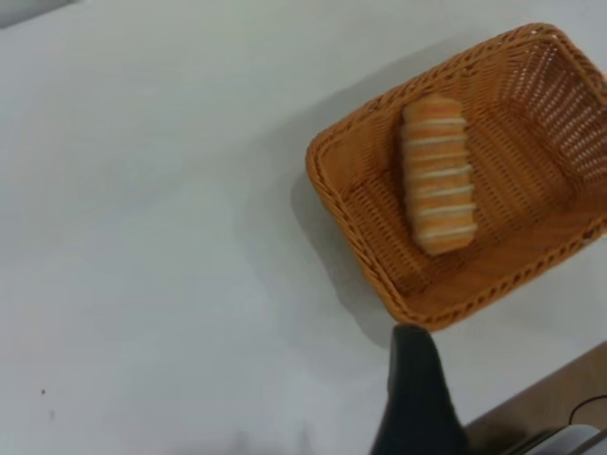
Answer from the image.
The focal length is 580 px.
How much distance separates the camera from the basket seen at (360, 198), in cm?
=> 57 cm
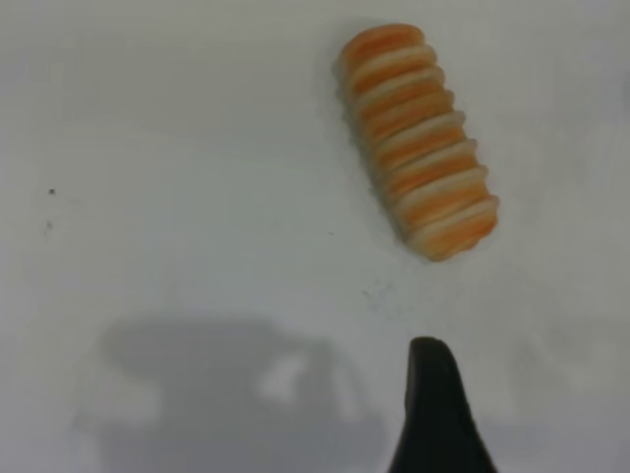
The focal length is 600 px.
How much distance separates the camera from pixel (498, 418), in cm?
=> 32 cm
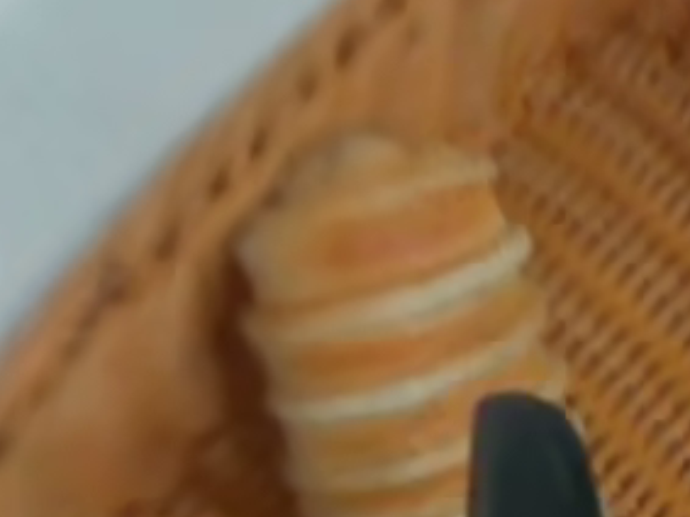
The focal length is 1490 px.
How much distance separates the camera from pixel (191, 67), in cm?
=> 32 cm
